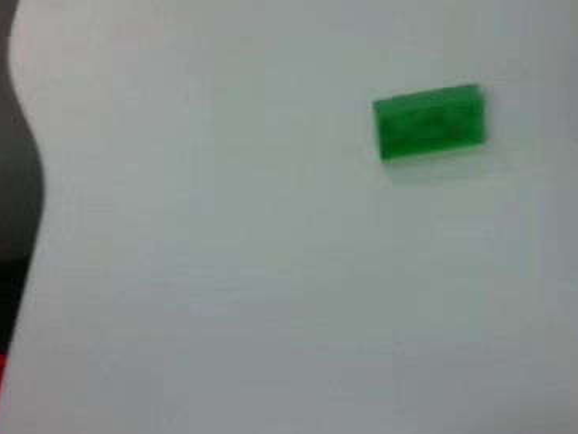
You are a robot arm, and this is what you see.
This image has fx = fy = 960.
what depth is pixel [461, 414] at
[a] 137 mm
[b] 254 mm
[b]
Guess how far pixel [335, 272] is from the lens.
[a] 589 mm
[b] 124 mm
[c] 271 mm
[c]
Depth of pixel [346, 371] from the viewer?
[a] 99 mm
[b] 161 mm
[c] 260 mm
[c]
